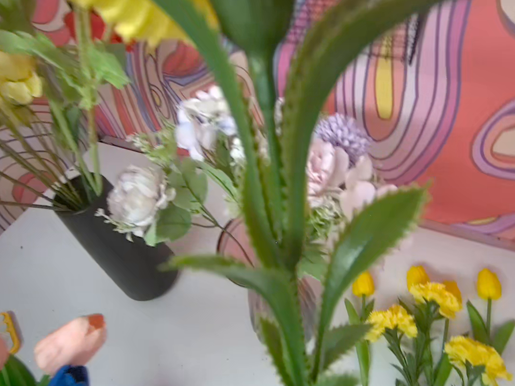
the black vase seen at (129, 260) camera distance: 48.5 cm
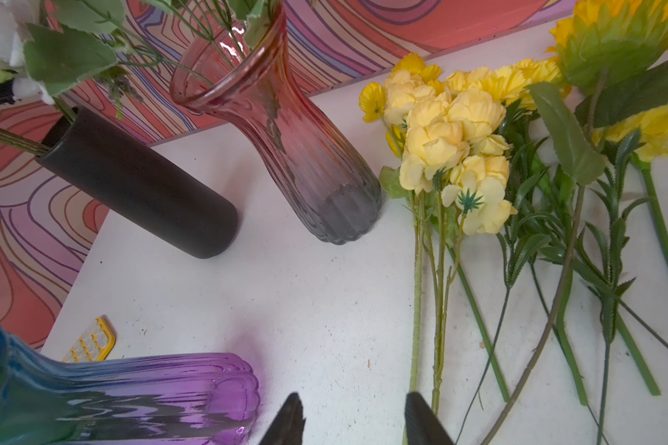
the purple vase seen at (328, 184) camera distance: 28.2 cm
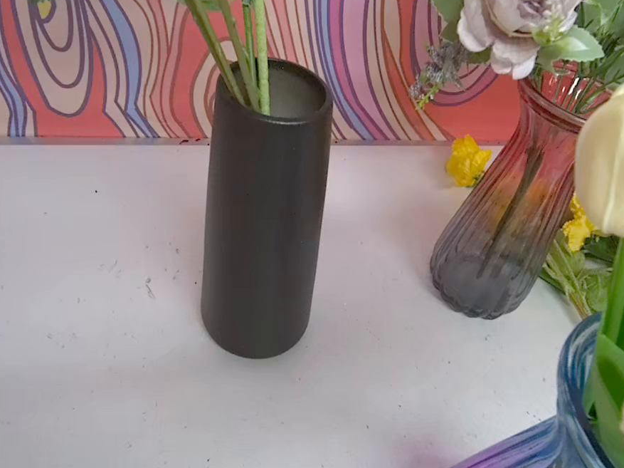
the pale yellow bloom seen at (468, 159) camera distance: 60.0 cm
